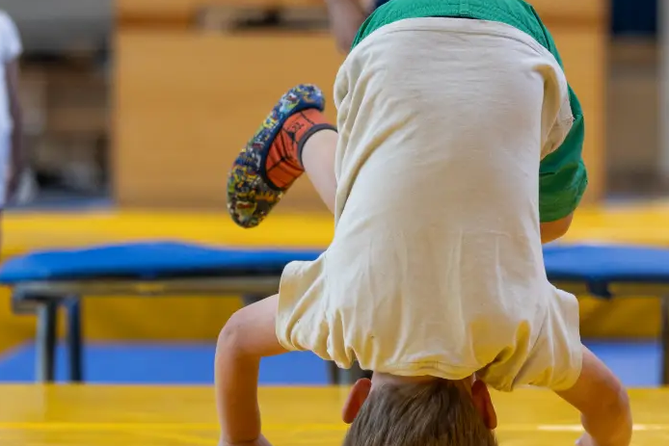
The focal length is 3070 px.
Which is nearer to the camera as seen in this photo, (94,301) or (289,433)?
(289,433)

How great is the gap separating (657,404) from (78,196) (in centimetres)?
1225

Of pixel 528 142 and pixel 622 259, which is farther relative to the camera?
pixel 622 259

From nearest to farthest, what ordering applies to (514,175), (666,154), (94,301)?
(514,175) < (94,301) < (666,154)

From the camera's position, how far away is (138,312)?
8.21 meters

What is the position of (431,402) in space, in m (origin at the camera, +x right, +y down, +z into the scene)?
(0.10, 0.19, 3.18)

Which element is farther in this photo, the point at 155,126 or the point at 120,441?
the point at 155,126

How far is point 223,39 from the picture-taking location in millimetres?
11031

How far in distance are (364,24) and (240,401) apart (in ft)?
1.81

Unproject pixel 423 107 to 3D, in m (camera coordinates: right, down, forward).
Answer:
(0.10, -0.13, 3.35)

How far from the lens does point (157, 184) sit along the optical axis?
1120cm

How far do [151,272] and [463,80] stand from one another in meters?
2.76

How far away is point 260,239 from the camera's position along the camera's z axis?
802 centimetres

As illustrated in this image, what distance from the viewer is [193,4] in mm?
11087

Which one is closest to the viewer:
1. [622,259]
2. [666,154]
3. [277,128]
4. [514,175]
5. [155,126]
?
[514,175]

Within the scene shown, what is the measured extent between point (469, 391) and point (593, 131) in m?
7.67

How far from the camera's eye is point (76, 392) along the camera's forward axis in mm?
4849

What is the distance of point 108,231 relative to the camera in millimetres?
8549

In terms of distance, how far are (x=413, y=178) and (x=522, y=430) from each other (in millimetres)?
1264

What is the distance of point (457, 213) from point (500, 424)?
1303 mm

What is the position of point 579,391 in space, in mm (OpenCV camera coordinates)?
(280, 193, 3502)

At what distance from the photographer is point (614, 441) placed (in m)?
3.68

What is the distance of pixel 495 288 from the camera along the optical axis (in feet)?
10.5
